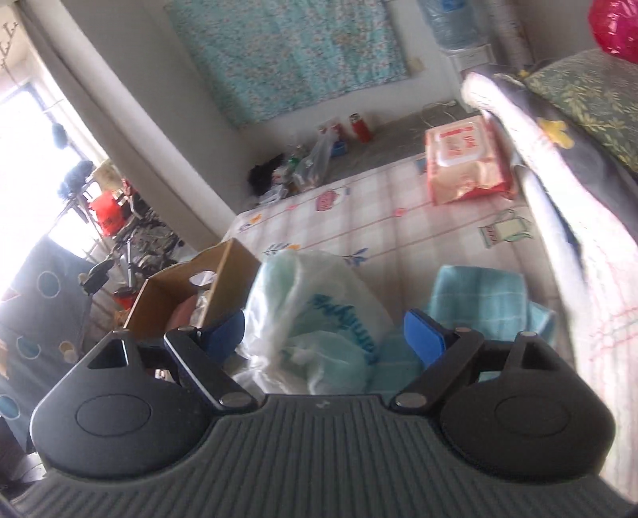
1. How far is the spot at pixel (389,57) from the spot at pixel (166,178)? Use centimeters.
151.1 cm.
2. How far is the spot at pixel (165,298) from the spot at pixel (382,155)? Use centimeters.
134.9 cm.
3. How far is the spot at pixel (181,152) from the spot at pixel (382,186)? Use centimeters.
137.7 cm.
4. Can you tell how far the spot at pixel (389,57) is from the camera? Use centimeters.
147.2 cm.
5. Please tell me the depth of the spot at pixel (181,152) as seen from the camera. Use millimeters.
1500 mm.
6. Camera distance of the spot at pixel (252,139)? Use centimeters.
200.9 cm.
